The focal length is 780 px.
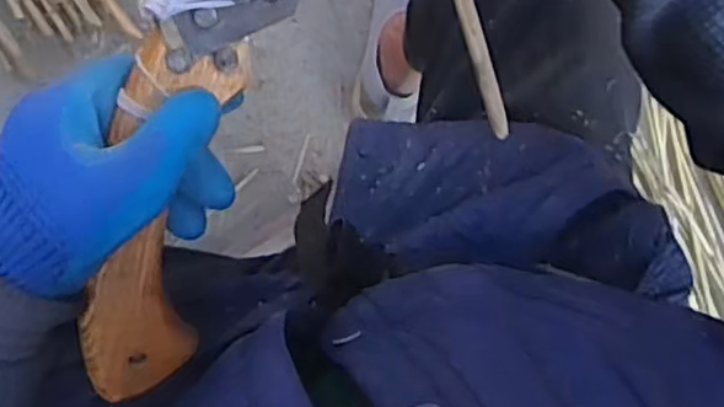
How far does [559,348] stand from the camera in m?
0.324

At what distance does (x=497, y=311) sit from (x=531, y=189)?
0.477ft

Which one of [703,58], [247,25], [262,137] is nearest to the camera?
[247,25]

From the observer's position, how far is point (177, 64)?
0.325 m

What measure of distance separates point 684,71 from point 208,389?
270 mm

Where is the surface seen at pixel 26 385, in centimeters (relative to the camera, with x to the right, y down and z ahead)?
(-15.4, 8.4, 35.7)

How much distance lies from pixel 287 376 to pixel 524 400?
0.318 feet

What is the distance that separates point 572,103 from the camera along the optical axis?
21.17 inches

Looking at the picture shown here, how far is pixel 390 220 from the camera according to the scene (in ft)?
1.664

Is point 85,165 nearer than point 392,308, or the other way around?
point 85,165

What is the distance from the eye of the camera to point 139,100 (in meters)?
0.328

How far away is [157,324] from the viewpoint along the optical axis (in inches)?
14.61

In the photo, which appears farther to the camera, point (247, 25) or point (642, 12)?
point (642, 12)

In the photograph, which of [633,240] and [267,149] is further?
[267,149]

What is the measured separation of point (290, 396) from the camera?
0.320 meters

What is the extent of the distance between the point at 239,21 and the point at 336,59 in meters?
0.625

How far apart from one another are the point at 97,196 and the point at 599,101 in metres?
0.361

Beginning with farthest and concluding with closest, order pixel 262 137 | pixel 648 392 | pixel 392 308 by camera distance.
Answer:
pixel 262 137 > pixel 392 308 > pixel 648 392

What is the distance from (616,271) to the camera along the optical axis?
513 mm

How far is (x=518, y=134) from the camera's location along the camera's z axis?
1.680ft

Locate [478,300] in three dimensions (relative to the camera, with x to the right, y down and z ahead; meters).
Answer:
(0.056, 0.047, 0.383)

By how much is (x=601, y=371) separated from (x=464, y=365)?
5.2 cm

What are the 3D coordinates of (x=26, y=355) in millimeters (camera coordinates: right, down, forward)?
(-145, 66, 335)
